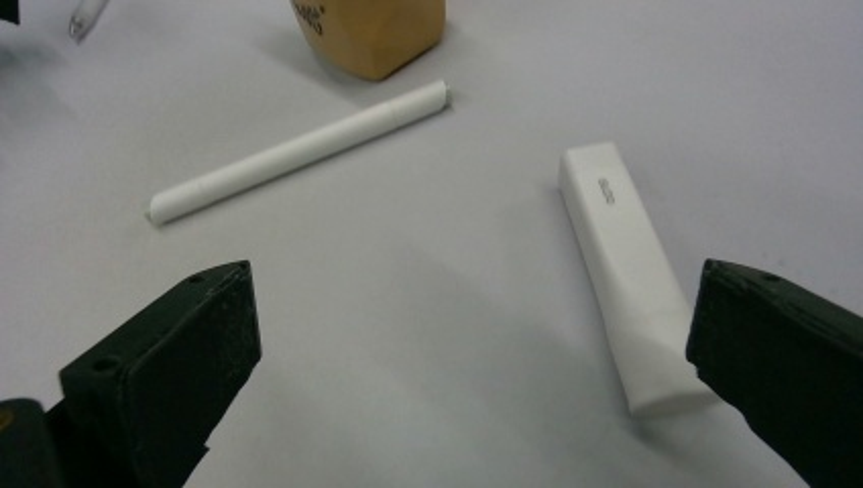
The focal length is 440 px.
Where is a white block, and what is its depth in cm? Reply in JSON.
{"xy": [629, 265], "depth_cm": 12.9}
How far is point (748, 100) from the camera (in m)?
0.18
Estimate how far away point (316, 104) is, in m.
0.23
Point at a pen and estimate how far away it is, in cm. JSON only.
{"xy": [296, 153], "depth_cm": 19.9}
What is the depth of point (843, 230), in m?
0.15
